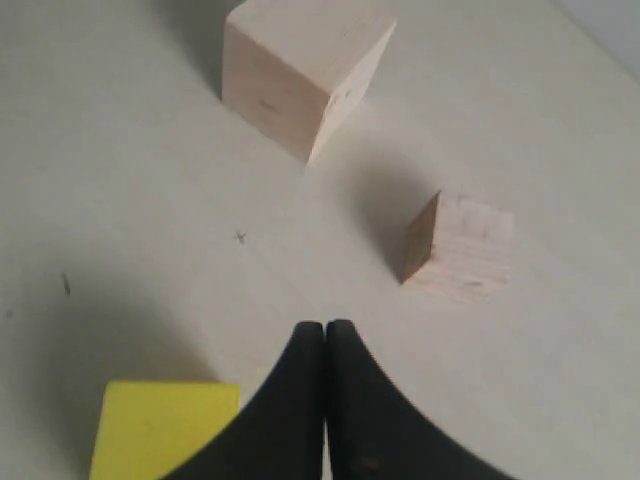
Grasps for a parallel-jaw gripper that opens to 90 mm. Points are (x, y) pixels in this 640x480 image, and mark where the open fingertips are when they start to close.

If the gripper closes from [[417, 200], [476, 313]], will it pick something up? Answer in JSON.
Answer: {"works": true}

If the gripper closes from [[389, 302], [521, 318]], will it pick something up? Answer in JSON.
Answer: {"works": false, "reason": "slips"}

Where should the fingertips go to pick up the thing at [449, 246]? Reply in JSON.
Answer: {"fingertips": [[413, 200], [485, 313]]}

